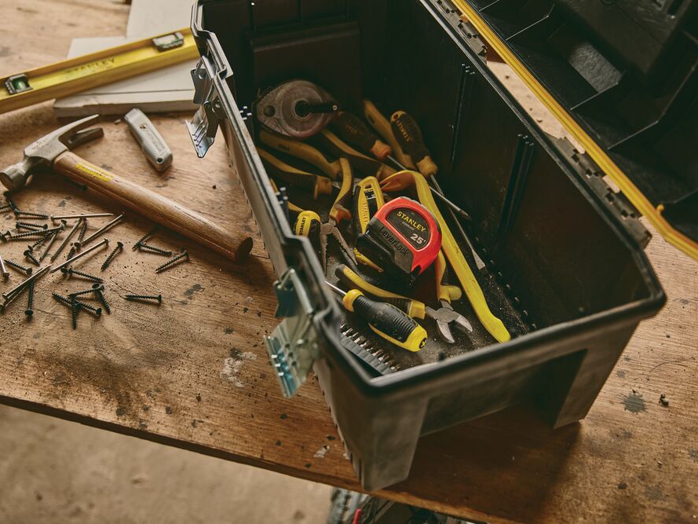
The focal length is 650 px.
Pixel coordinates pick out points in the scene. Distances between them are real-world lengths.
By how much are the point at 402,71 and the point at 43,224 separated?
2.40 feet

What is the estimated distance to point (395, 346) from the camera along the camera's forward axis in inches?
39.2

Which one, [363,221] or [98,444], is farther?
[98,444]

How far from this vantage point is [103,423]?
910mm

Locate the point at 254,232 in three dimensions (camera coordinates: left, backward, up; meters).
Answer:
(0.17, -1.16, 0.05)

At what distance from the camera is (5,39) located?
1491 mm

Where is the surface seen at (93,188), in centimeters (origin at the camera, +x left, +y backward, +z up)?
(46, -119, 13)

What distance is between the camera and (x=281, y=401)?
0.94 metres

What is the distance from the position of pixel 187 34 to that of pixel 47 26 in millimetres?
360

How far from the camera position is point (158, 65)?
1403mm

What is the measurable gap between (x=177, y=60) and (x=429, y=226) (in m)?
0.72

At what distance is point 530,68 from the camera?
967 mm

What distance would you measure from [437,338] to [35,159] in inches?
31.1

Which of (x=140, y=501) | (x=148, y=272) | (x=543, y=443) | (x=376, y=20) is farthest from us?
(x=140, y=501)

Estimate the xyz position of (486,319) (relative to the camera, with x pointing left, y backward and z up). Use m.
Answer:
(-0.21, -1.02, -0.09)

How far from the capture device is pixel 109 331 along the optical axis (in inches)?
39.7

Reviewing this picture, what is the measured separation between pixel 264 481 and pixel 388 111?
1052mm

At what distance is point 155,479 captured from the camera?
5.80ft

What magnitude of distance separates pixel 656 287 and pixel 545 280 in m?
0.27

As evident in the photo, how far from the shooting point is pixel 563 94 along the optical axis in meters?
0.94

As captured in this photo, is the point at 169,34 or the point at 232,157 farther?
the point at 169,34

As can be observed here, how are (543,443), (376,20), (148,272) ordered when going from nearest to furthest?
1. (543,443)
2. (148,272)
3. (376,20)

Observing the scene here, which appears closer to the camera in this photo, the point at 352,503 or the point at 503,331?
the point at 503,331
